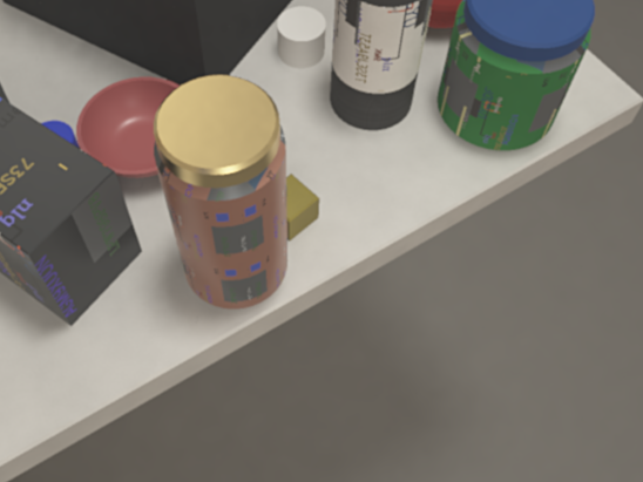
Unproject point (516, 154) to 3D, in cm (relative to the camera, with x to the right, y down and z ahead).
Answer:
(13.5, -6.0, 54.2)

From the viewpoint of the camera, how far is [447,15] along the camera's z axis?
567mm

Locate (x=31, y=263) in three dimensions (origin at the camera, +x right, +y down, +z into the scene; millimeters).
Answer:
(-153, 12, 398)

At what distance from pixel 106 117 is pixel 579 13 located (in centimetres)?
31.6

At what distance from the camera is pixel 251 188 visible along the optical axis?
1.204ft

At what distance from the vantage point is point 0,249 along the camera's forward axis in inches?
16.62

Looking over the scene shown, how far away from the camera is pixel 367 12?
45.5cm

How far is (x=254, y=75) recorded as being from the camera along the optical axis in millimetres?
572

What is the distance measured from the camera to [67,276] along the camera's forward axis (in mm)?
431

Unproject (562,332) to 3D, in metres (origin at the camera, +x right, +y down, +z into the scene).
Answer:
(0.438, 0.166, 1.434)

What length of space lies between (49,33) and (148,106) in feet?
0.394

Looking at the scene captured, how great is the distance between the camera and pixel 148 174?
0.496 metres

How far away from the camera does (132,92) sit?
1.759ft

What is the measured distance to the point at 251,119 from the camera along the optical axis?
0.364 metres
